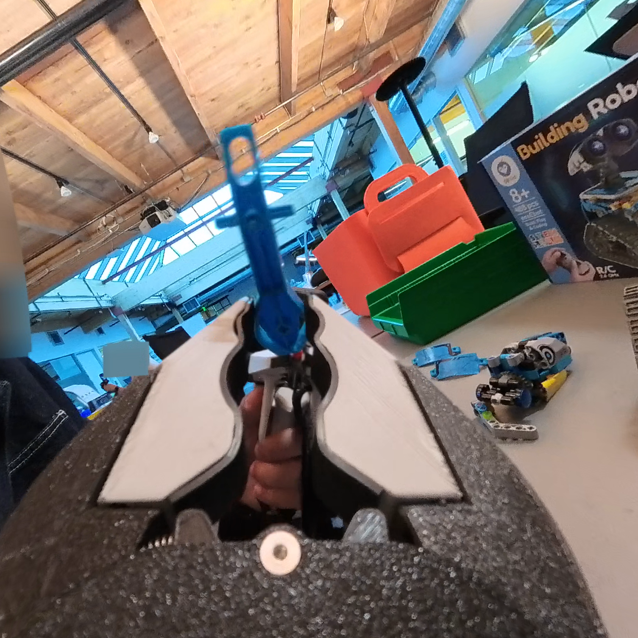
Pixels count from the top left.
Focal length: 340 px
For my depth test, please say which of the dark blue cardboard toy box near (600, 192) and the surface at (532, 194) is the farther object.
the surface at (532, 194)
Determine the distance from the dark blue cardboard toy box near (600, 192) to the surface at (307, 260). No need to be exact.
367 cm
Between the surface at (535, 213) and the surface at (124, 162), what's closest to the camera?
the surface at (535, 213)
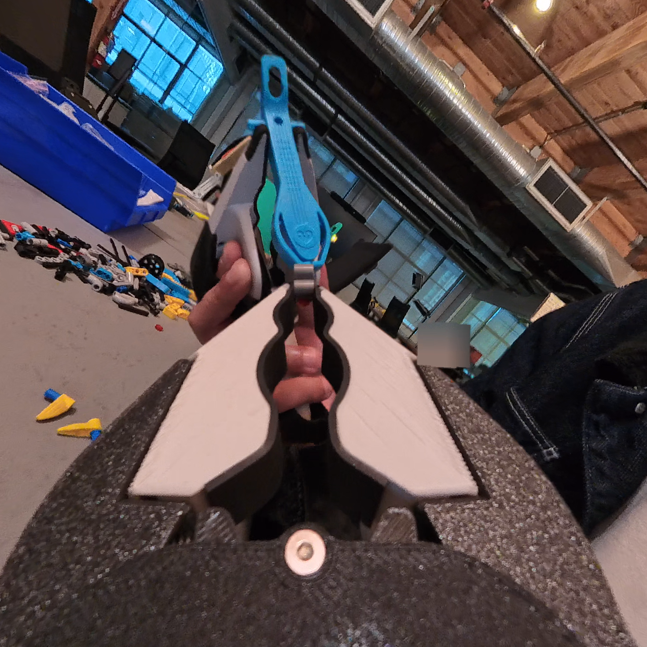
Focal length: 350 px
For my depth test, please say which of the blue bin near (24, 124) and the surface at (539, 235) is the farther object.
the surface at (539, 235)
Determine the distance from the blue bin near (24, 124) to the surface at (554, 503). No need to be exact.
61 cm
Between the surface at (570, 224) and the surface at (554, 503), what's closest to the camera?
the surface at (554, 503)
